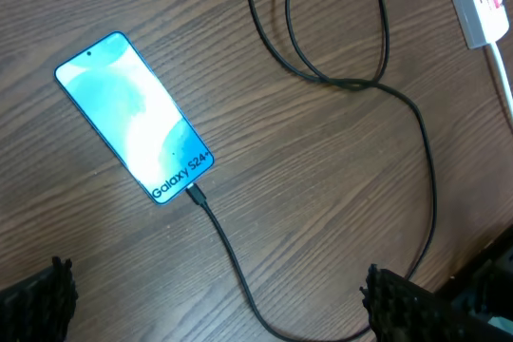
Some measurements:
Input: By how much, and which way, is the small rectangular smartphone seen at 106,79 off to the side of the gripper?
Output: 10.7 cm left
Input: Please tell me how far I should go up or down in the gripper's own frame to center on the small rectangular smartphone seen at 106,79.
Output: 2.4 cm up
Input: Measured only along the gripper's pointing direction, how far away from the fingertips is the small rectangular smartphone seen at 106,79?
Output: approx. 22.0 cm
